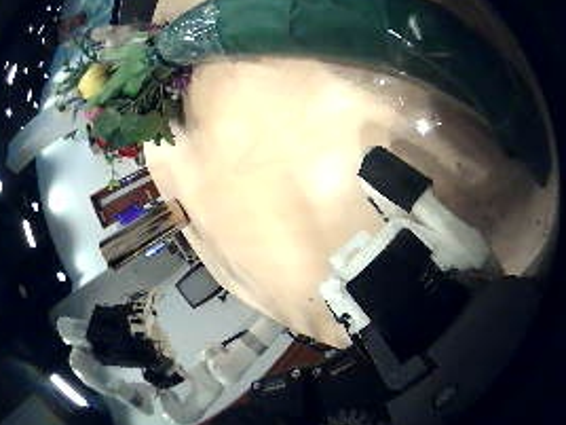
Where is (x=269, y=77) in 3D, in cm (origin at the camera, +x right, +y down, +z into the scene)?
(-0.8, -9.5, 8.8)

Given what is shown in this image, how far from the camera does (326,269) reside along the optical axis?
0.166 m

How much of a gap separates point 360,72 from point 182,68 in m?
0.190

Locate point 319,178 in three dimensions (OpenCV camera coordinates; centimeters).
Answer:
(2.7, -2.4, 11.4)

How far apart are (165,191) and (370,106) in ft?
2.196

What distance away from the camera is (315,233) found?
0.484 ft

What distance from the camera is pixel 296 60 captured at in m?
0.072

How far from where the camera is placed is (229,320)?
6.165 ft

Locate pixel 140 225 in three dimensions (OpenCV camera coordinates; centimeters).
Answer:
(-39.9, 4.8, 34.9)

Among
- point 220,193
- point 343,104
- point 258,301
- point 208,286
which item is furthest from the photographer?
point 208,286

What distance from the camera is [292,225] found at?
16.1 cm

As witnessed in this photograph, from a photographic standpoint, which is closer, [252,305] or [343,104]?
[343,104]

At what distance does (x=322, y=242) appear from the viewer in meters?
0.148

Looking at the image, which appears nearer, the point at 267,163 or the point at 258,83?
the point at 258,83

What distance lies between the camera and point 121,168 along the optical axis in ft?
8.291

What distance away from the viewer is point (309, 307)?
246 mm

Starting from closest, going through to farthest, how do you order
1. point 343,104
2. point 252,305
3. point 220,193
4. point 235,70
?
point 343,104, point 235,70, point 220,193, point 252,305

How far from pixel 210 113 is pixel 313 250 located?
0.609 feet

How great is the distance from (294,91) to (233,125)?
0.075 m

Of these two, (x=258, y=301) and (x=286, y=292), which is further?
(x=258, y=301)

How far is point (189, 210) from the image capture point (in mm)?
400

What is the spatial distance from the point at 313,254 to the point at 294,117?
0.429ft

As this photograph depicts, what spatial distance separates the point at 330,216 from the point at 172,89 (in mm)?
234
